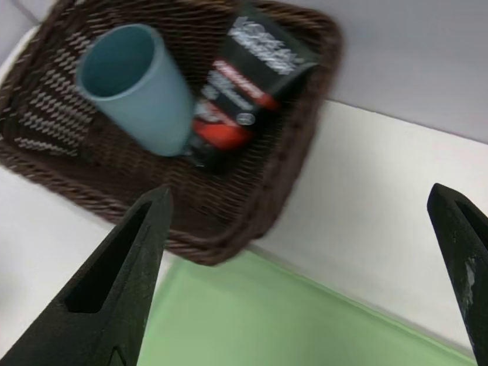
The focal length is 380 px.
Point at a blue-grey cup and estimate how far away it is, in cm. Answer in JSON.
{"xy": [137, 88], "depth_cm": 28.6}
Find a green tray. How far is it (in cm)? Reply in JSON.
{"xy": [298, 351], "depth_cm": 29.3}
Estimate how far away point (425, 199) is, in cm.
31.6
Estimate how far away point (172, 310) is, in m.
0.333
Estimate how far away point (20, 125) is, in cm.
36.2
